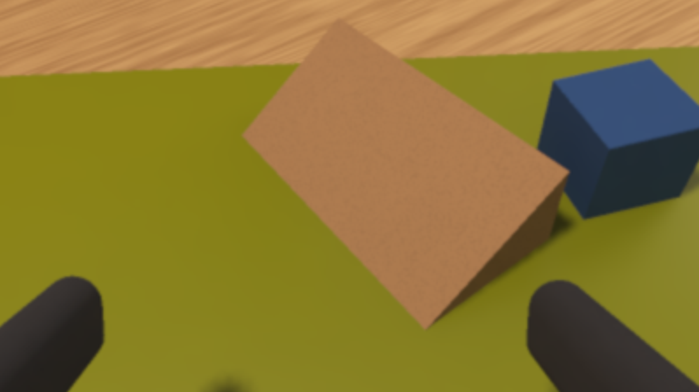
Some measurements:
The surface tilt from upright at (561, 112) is 0 deg.
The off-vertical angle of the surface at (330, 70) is 59 deg.
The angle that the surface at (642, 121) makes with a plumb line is 90 deg.
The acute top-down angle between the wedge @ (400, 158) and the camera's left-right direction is 53 deg.
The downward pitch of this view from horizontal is 49 deg.
